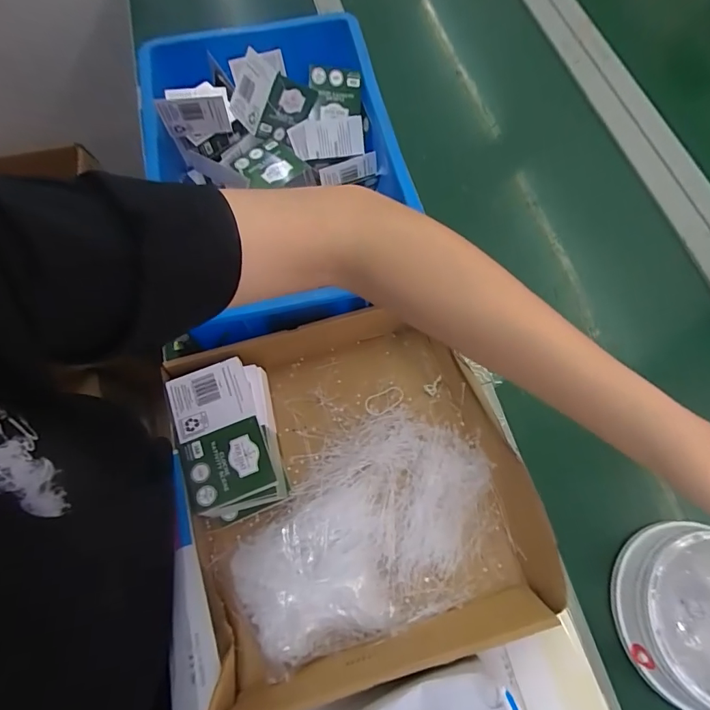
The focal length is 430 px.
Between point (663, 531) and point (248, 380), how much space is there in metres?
0.411

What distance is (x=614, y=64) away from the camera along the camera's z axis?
2.337ft

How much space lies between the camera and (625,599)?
0.369 metres

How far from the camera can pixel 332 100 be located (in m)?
0.542

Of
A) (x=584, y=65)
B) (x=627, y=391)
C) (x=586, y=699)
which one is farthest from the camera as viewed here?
(x=584, y=65)

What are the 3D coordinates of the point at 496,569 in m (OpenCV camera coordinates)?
(0.128, 0.194, 0.380)

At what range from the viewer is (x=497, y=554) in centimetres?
38.8

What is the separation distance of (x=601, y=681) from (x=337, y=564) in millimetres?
243

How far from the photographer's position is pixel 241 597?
0.364m

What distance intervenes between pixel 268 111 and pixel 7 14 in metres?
0.987

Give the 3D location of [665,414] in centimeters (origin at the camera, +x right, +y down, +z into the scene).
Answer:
(16.6, 3.2, 22.7)

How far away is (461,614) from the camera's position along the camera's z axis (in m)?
0.358

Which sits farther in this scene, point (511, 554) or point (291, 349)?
point (291, 349)

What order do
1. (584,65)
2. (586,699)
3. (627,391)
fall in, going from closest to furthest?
(627,391), (586,699), (584,65)

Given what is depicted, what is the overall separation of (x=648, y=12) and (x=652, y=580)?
1.827 metres

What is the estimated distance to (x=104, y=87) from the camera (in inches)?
42.84

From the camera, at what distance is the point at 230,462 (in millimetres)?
377

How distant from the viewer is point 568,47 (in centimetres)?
72.2

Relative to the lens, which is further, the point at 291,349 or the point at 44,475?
the point at 291,349

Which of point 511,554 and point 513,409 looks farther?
point 513,409

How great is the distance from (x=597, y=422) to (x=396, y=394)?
0.740 feet

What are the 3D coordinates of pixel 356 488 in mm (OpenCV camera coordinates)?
(1, 125, 398)

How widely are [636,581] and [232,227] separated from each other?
43.2cm
